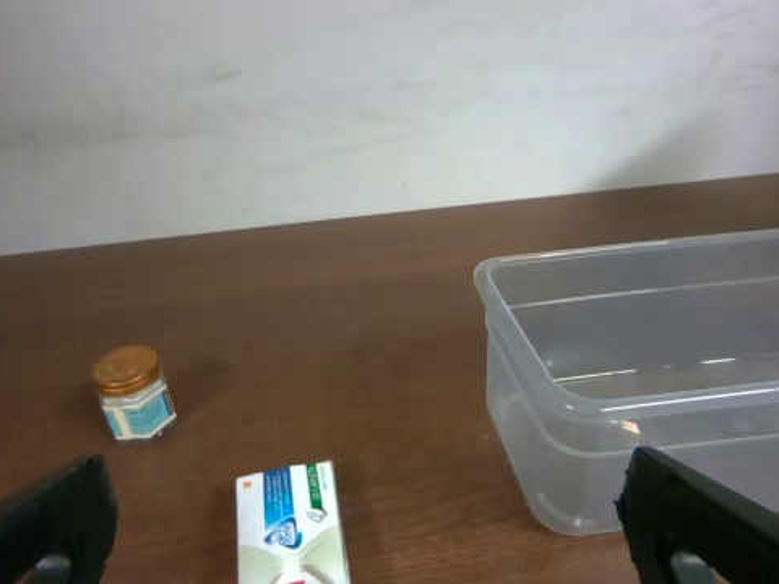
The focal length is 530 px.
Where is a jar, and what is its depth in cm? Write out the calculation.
Pixel: (132, 390)
Edge pixels: (119, 350), (147, 438)
Size in the image = √((147 - 119)² + (438 - 350)²) = 92 px
True size ≈ 5.9 cm
Distance = focal length × true size / size in the image = 530 × 5.9 / 92 = 34.0 cm
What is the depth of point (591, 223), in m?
0.585
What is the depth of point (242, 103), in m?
0.561
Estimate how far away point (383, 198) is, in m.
0.634
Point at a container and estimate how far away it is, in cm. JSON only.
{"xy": [693, 347], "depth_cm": 34.7}
